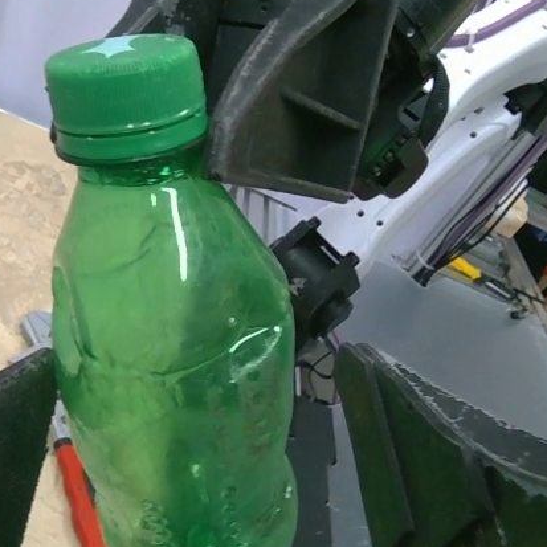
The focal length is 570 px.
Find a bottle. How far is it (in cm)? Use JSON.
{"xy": [174, 309], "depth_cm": 11.0}
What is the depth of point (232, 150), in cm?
12.3
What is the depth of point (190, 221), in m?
0.112
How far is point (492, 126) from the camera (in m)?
0.444
